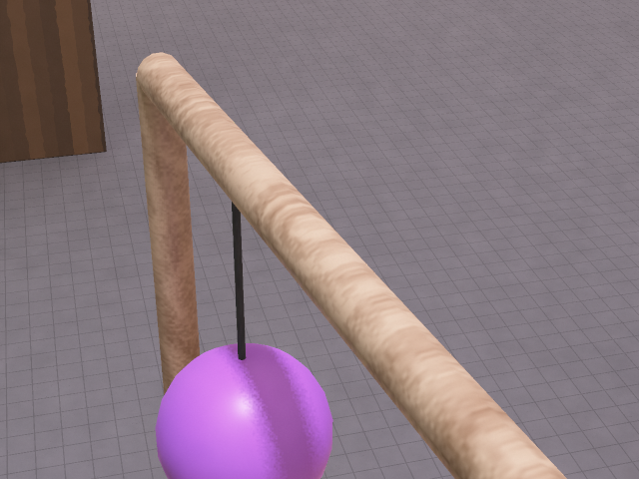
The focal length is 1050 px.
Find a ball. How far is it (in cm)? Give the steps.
Pixel: (244, 418)
Endpoints: (159, 411), (329, 411)
Size in the image = 329 − 159 = 170 px
Physical size ≈ 5.3 cm
Distance from the camera = focal length × physical size / size in the image = 1050 × 5.3 / 170 = 32.7 cm
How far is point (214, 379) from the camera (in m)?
0.317
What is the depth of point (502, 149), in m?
2.763
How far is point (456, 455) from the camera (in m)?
0.184
